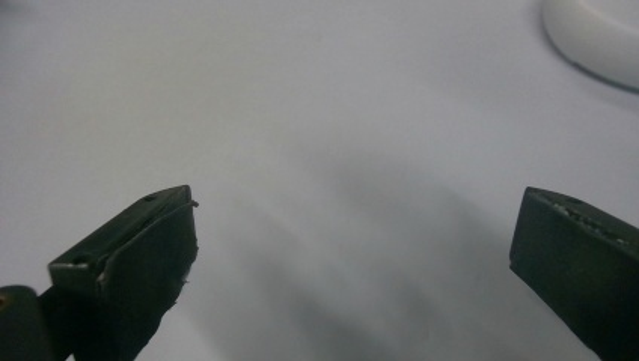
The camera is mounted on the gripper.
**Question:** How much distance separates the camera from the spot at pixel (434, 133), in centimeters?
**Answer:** 17.0 cm

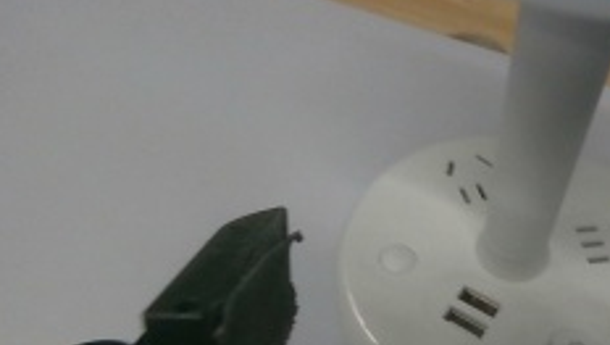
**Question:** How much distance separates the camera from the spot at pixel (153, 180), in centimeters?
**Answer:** 26.8 cm

